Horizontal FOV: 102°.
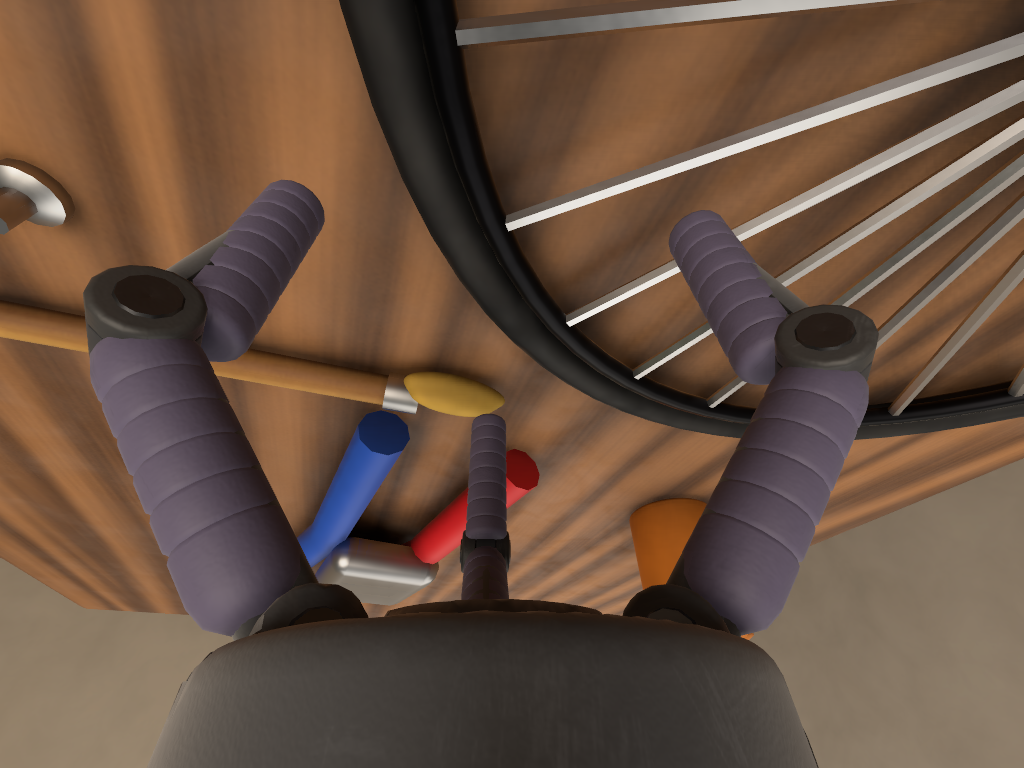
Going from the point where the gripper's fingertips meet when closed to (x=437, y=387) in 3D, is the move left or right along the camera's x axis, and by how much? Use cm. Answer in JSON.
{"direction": "left", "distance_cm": 3.3}

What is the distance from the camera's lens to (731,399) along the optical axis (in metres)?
0.243

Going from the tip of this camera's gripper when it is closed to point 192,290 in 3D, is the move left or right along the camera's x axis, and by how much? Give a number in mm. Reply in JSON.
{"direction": "left", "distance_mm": 45}

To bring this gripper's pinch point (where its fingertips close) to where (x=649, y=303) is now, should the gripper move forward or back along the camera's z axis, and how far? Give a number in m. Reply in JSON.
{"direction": "forward", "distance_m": 0.062}

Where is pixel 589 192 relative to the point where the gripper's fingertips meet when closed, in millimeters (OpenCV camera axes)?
(29, -37, 3)

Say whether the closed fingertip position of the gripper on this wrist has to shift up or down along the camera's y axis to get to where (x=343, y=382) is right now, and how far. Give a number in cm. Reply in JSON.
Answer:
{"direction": "down", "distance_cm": 2.2}

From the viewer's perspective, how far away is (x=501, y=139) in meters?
0.138

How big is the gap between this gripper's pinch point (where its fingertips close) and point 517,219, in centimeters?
3.4

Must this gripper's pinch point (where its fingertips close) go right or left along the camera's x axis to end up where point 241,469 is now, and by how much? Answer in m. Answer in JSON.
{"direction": "left", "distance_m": 0.033}

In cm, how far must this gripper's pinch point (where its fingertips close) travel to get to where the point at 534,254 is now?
5.3

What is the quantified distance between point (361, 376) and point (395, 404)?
0.072 ft

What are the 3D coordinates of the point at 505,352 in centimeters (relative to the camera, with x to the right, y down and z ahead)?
(-0.3, -1.6, 21.2)

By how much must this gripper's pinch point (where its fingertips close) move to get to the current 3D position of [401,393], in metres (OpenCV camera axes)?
(-0.051, 0.028, 0.084)

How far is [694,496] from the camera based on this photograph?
33.7cm

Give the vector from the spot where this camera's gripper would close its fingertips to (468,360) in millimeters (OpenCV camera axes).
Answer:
(-18, 11, 88)

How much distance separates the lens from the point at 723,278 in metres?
0.087

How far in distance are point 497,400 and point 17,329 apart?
8.25 inches

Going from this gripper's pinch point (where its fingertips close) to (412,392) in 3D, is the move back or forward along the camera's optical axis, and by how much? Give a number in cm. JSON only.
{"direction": "forward", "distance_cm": 8.3}

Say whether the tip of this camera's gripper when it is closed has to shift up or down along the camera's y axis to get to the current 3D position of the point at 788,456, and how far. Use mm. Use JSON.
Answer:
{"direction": "down", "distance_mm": 34}
